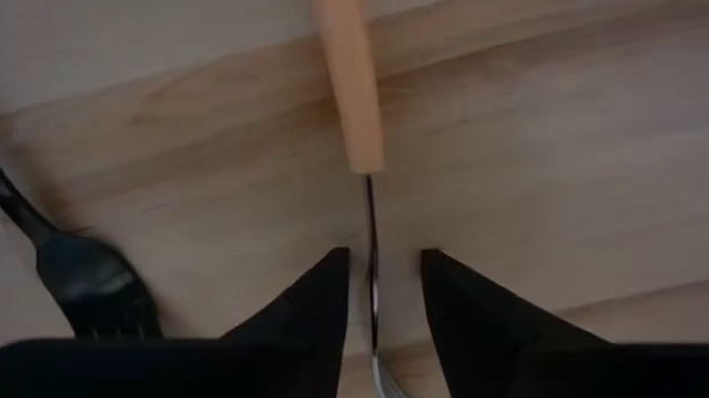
How far does the camera sit from the spot at (x=363, y=369)?
117 millimetres
Depth of the spot at (x=453, y=354) from the viewer?
81 millimetres
From this vantage point, how far off is the spot at (x=20, y=55)?
89 millimetres
